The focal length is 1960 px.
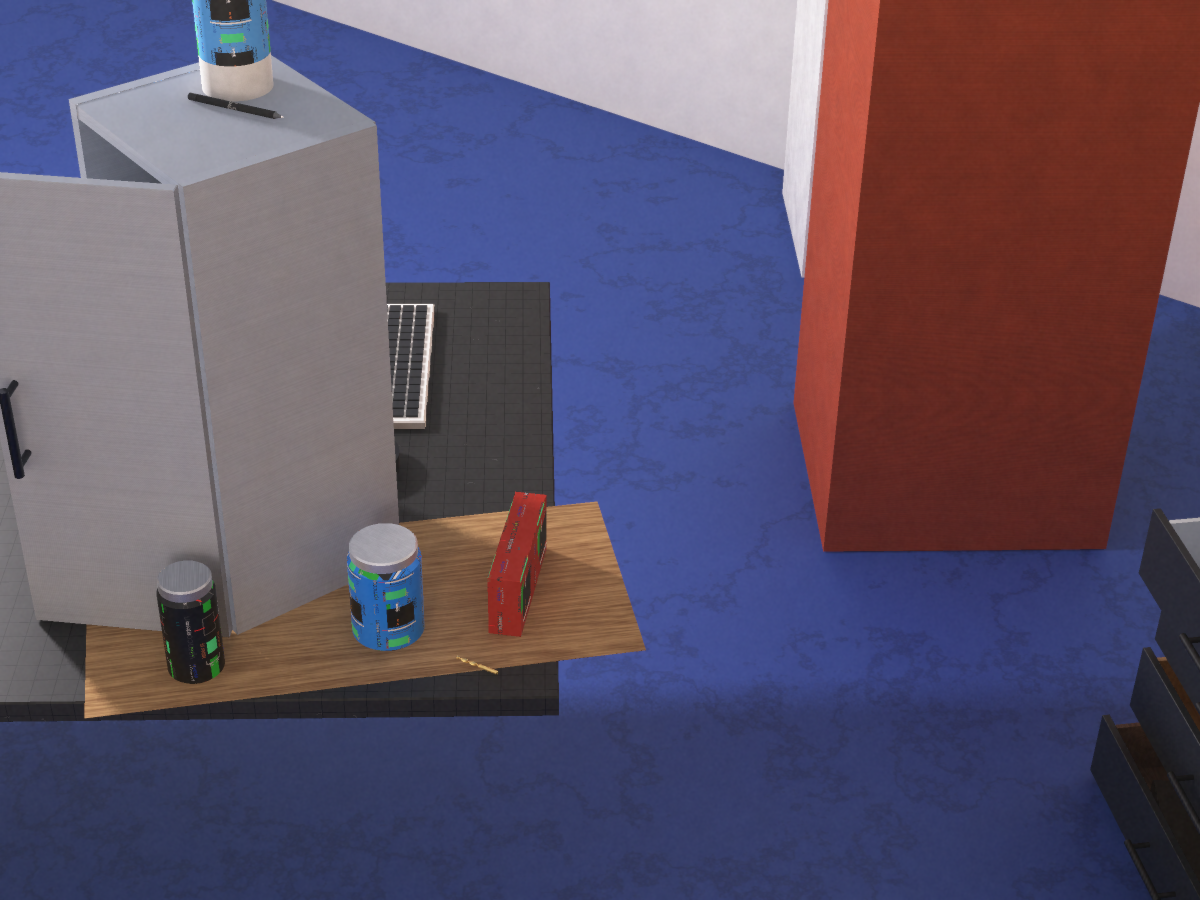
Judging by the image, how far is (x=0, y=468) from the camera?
8.244 feet

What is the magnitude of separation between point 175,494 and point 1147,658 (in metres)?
1.545

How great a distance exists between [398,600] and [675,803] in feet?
3.270

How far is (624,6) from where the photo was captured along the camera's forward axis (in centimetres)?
484.6

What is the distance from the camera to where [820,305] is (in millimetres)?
3572

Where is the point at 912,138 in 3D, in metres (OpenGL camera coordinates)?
(0.492, 0.490, -3.081)

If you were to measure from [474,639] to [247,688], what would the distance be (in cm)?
26.3

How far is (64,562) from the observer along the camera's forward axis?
221.1 cm

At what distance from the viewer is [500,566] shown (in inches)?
87.89

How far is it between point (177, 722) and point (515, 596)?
1.152 m

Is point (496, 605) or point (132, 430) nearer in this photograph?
point (132, 430)

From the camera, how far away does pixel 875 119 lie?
306.0cm

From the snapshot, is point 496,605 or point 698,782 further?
point 698,782

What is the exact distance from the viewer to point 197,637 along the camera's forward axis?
2142 mm

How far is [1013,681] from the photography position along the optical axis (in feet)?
10.779

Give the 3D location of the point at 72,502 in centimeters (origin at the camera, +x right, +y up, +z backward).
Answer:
(-58.2, -5.8, -215.9)

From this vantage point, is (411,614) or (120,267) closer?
(120,267)

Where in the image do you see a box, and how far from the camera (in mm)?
(517, 564), 2236 mm
